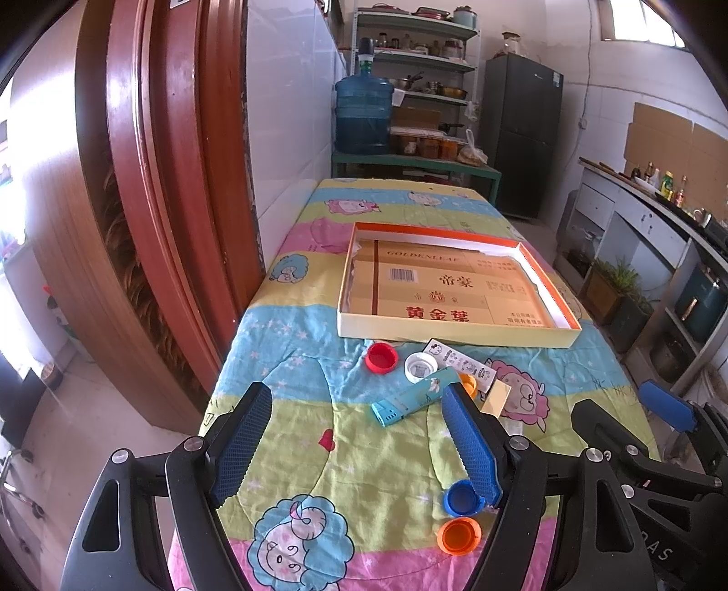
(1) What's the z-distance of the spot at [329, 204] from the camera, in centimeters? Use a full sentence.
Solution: From where the picture was taken, the spot at [329, 204] is about 60cm away.
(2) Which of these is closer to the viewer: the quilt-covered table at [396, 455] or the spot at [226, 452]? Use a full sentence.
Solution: The quilt-covered table at [396, 455] and the spot at [226, 452] differ in depth, and the closer of them is the spot at [226, 452].
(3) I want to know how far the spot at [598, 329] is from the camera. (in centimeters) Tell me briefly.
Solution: The depth of the spot at [598, 329] is 31cm.
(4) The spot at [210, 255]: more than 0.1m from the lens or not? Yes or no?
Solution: yes
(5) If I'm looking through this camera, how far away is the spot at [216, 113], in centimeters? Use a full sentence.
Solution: Seen from the camera, the spot at [216, 113] lies at a depth of 20cm.
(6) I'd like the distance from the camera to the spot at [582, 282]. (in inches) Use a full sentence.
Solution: The range from the camera to the spot at [582, 282] is 48in.
